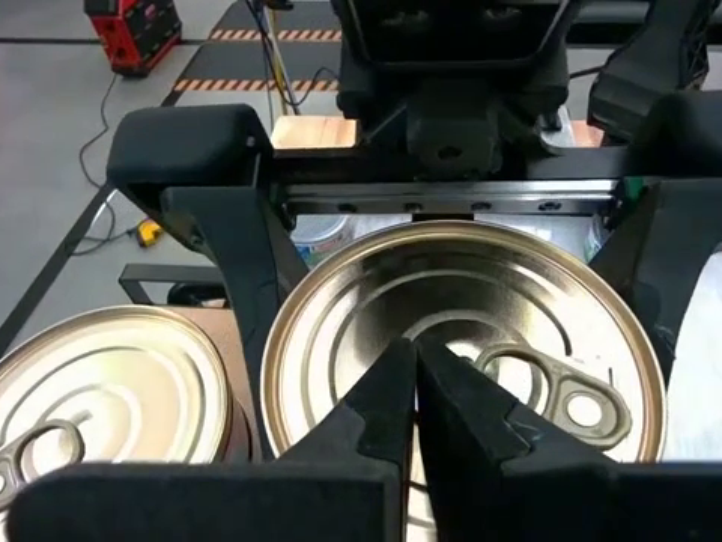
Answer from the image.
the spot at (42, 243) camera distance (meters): 1.60
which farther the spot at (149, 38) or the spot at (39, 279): spot at (149, 38)
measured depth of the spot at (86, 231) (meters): 1.62
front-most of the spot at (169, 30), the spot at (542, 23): spot at (542, 23)
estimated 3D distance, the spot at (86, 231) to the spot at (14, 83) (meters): 1.03
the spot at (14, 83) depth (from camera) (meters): 2.12
